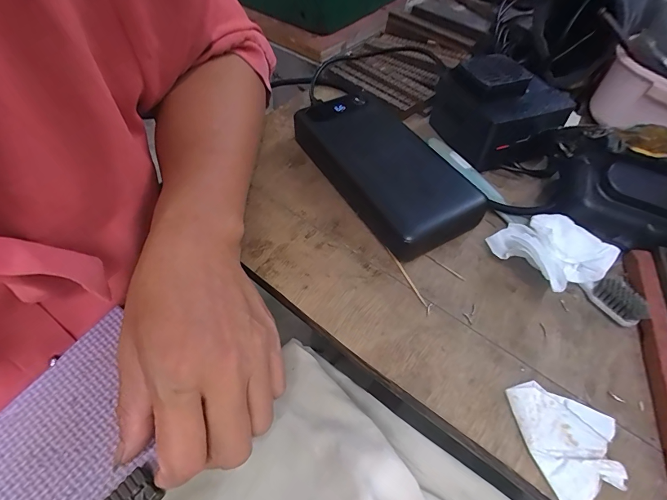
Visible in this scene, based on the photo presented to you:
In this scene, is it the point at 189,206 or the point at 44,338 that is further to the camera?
the point at 44,338

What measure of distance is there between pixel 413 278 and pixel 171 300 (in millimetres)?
140

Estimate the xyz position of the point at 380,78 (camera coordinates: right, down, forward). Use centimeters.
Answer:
(4.5, -16.4, 34.1)

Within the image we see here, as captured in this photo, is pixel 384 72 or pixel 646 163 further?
pixel 384 72

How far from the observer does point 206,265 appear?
19.2cm

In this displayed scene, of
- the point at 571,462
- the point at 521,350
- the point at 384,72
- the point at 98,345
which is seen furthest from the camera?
the point at 384,72

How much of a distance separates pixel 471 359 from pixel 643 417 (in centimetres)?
8.4

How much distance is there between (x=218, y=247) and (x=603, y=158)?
0.25 metres

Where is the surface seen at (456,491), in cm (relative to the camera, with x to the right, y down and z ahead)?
(6.6, 12.9, 19.2)

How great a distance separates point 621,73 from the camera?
278 millimetres

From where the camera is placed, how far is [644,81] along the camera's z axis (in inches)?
10.36

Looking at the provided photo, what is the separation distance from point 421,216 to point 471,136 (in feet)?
0.32

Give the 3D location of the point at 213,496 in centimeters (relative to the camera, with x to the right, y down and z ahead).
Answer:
(-6.1, 12.5, 18.2)

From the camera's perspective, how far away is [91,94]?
0.18 metres

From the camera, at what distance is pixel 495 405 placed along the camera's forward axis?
18.5 centimetres

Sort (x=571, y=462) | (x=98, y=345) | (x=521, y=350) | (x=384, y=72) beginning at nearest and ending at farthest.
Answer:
1. (x=571, y=462)
2. (x=521, y=350)
3. (x=98, y=345)
4. (x=384, y=72)

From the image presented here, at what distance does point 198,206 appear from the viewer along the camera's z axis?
0.21m

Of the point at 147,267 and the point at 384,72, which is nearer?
the point at 147,267

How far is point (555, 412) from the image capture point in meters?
0.17

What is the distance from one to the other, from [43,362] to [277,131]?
0.787 ft

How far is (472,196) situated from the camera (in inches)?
9.25

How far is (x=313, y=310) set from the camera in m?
0.21

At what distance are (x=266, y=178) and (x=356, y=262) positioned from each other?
0.11 metres
